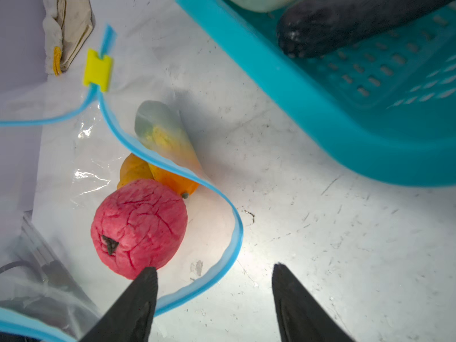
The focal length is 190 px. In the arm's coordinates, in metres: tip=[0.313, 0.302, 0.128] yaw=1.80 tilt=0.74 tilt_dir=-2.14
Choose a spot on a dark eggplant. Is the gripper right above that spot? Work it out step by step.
Dark eggplant: at (319, 26)
Going straight down, the gripper lands at: (271, 225)
Gap right in the picture ≈ 0.047 m
Gap up in the picture ≈ 0.140 m
Picture right, in the arm's axes = (cos(yaw), sin(yaw)) = (cos(1.80), sin(1.80)) = (-0.227, 0.974)
Picture up, in the arm's axes = (-sin(yaw), cos(yaw)) = (-0.974, -0.227)
Move = gap right · picture right + gap up · picture up = 0.047 · (-0.227, 0.974) + 0.140 · (-0.974, -0.227) = (-0.147, 0.014) m
New position = tip + move = (0.313, 0.302) + (-0.147, 0.014) = (0.166, 0.316) m
Distance to move = √((-0.147)² + 0.014²) = 0.148 m
Lined up (within 0.02 m)? 0.148 ≥ 0.02, so no
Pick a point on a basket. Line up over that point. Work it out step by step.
Basket: at (390, 101)
Going straight down, the gripper lands at: (271, 225)
Gap right in the picture ≈ 0.088 m
Gap up in the picture ≈ 0.096 m
Picture right, in the arm's axes = (cos(yaw), sin(yaw)) = (cos(1.80), sin(1.80)) = (-0.227, 0.974)
Picture up, in the arm's axes = (-sin(yaw), cos(yaw)) = (-0.974, -0.227)
Move = gap right · picture right + gap up · picture up = 0.088 · (-0.227, 0.974) + 0.096 · (-0.974, -0.227) = (-0.113, 0.064) m
New position = tip + move = (0.313, 0.302) + (-0.113, 0.064) = (0.200, 0.366) m
Distance to move = √((-0.113)² + 0.064²) = 0.130 m
Lined up before the move (within 0.02 m)? 0.130 ≥ 0.02, so no
